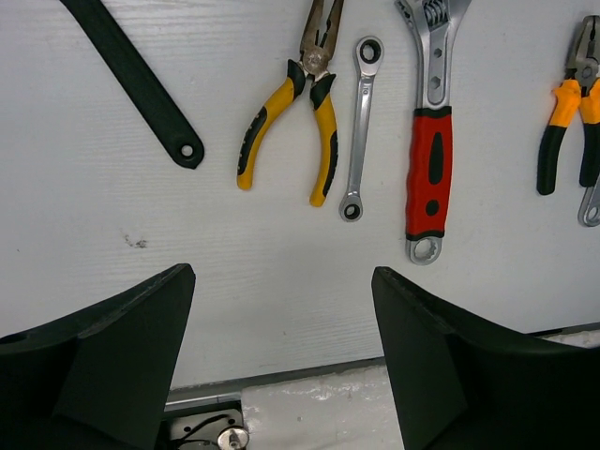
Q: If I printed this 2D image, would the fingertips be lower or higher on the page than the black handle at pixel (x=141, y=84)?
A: The fingertips are lower in the 2D image.
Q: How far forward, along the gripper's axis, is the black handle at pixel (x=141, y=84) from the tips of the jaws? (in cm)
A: Still 14.3 cm.
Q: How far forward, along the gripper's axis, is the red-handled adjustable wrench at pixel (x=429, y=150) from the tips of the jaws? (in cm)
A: Still 14.7 cm.
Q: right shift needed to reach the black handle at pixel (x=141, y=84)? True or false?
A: false
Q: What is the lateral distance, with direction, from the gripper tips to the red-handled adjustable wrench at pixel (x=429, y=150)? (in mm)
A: Just about 108 mm to the right.
